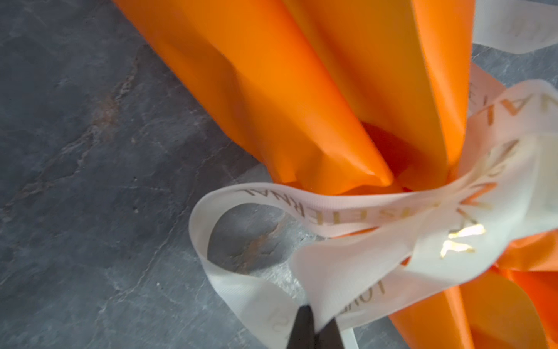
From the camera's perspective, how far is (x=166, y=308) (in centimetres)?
15.5

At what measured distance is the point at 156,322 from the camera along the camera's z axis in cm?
15.5

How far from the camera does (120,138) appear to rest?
0.141m

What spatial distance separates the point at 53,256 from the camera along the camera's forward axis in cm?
14.4

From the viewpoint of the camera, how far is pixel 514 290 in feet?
0.321

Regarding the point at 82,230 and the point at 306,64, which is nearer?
the point at 306,64

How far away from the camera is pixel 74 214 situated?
0.468 ft

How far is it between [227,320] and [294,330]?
3.81 inches

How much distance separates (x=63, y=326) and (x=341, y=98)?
0.175m

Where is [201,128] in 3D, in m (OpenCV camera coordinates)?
(-0.040, -0.023, 0.146)

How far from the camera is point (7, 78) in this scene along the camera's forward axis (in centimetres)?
13.2

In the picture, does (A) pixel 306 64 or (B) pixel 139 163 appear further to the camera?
(B) pixel 139 163

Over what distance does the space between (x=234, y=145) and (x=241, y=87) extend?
7.2cm

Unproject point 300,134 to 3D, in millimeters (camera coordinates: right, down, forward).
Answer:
(7, -12, 80)

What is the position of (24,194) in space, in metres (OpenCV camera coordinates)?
(-0.119, 0.009, 0.139)

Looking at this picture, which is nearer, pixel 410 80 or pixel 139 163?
pixel 410 80

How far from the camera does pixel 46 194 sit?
0.140 meters

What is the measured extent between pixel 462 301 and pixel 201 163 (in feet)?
0.473

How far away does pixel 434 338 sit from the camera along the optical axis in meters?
0.113

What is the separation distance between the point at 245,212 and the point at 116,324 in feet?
0.286
